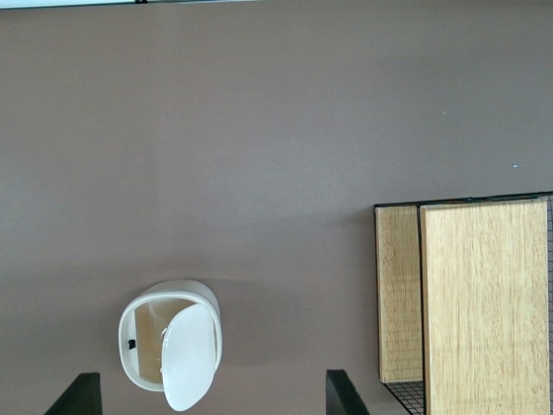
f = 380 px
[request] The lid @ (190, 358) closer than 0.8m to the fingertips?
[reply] yes
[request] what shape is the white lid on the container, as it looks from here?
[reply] It looks like an oval.
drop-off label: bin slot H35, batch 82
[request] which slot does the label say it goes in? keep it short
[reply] slot H35
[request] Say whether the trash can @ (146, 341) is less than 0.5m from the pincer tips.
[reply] yes
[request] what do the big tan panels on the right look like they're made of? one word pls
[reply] Wood
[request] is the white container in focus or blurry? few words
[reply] in focus, fairly sharp
